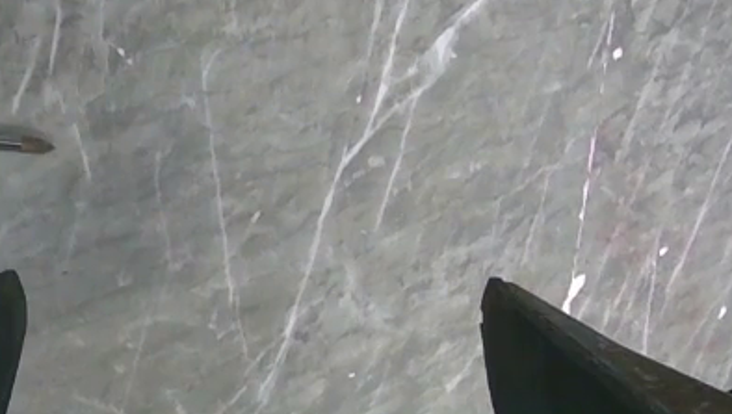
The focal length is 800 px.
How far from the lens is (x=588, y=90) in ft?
1.347

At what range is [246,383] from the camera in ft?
1.071

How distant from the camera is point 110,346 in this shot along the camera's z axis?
28.1 centimetres

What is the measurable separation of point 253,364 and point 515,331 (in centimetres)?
21.1

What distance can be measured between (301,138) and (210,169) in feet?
0.132

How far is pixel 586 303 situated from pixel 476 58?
7.00 inches

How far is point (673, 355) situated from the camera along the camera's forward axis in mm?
548

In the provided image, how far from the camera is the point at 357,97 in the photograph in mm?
320

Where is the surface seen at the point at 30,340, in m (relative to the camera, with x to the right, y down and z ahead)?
(-0.113, 0.045, 0.261)

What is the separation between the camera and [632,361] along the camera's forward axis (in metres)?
0.105

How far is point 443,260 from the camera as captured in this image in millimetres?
380

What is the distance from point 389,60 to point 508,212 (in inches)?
4.47

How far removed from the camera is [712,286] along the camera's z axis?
0.553m

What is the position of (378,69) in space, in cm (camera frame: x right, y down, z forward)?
(0.4, -5.5, 32.2)

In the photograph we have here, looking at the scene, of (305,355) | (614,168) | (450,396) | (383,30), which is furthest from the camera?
(614,168)

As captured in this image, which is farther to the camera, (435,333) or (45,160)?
(435,333)

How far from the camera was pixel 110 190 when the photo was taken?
264 mm

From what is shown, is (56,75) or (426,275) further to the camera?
(426,275)

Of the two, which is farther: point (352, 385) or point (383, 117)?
point (352, 385)

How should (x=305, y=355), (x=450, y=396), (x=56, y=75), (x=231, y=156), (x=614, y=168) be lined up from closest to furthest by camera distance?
(x=56, y=75) → (x=231, y=156) → (x=305, y=355) → (x=450, y=396) → (x=614, y=168)

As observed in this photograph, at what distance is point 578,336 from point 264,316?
8.70 inches

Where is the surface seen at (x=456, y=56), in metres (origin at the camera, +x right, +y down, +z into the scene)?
(0.037, -0.064, 0.347)

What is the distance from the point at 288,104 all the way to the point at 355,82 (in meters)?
0.032
